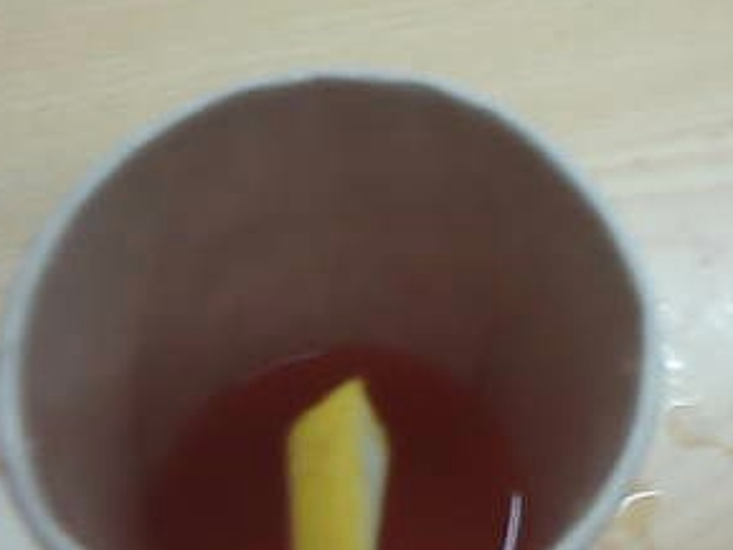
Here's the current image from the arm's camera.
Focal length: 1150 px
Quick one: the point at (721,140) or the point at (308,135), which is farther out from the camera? point at (721,140)
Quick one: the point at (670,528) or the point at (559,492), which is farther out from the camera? point at (670,528)
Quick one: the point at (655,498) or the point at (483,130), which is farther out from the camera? point at (655,498)
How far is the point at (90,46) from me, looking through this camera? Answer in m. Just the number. 0.281
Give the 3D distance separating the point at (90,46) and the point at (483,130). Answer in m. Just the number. 0.159
